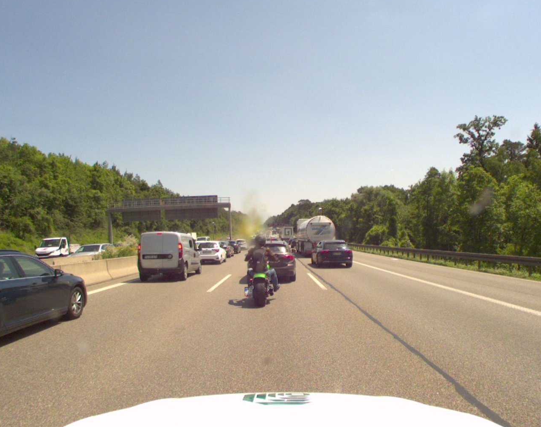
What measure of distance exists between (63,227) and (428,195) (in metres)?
58.4

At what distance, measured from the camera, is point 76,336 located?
651cm

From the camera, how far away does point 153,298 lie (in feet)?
35.8

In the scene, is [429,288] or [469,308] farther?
[429,288]

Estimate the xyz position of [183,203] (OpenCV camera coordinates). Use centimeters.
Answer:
(-1537, -165, 7270)

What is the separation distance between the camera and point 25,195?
5737 cm

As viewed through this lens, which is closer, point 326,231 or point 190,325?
point 190,325

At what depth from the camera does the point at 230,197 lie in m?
72.3

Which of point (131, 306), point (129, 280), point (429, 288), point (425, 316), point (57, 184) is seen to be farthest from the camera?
point (57, 184)

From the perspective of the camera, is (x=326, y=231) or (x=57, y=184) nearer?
(x=326, y=231)

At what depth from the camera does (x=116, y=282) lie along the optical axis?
1523 centimetres

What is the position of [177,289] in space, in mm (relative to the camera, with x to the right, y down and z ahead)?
(-2890, 2340, 12624)

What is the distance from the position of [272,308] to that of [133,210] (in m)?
67.6

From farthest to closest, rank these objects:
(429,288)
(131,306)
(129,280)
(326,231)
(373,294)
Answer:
(326,231) → (129,280) → (429,288) → (373,294) → (131,306)

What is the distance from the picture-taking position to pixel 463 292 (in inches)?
438

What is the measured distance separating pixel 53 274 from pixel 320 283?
8821 mm

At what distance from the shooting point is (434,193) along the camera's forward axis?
51.4 metres

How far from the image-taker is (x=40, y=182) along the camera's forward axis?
215 ft

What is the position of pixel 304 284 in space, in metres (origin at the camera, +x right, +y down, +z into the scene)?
(1.15, 2.37, 13.57)

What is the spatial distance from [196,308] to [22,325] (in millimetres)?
3436

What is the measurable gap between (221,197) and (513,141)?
5184cm

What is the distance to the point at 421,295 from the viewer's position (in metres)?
10.7

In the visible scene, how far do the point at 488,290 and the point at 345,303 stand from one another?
16.1 ft
